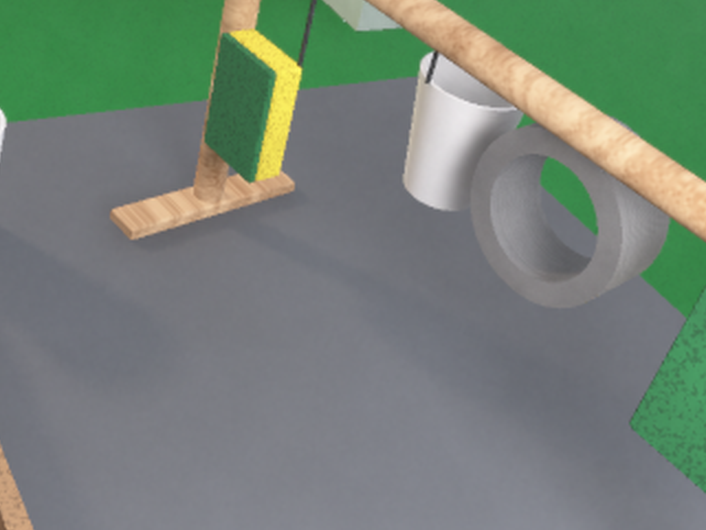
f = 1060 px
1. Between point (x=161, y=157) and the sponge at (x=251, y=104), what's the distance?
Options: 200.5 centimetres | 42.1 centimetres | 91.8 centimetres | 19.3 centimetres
19.3 centimetres
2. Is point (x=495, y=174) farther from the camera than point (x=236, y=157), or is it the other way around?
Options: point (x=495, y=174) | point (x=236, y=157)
point (x=236, y=157)
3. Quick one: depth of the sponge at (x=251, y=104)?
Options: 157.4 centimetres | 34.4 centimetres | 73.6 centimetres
73.6 centimetres
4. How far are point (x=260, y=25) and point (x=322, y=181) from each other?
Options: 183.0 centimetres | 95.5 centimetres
183.0 centimetres
